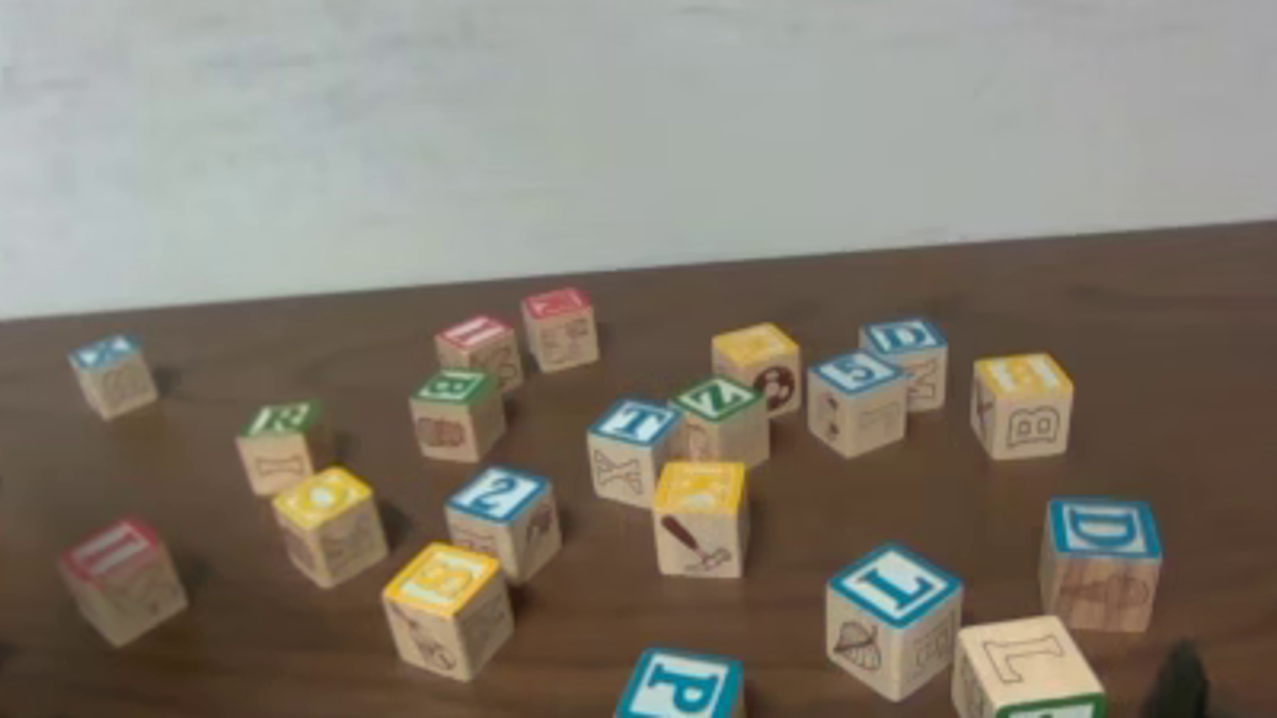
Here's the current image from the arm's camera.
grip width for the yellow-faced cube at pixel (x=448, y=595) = 5 centimeters
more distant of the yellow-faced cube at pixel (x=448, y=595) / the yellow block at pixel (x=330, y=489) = the yellow block
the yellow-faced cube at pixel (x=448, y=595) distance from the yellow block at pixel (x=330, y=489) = 9 centimeters
